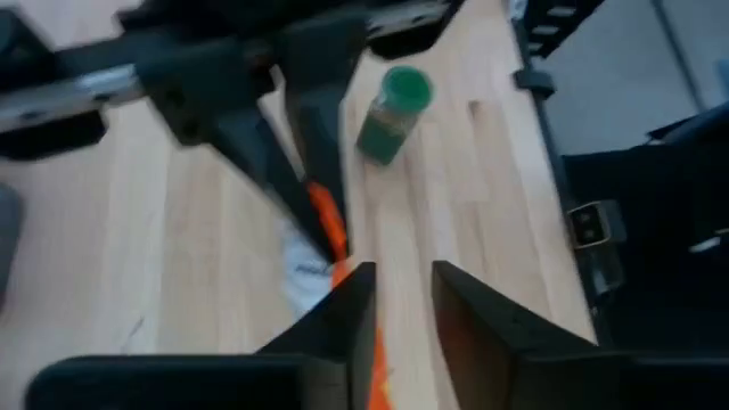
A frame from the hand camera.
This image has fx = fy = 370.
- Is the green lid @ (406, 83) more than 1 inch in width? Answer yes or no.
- yes
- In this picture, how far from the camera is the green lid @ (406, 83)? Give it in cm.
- Roughly 30.4 centimeters from the viewpoint.
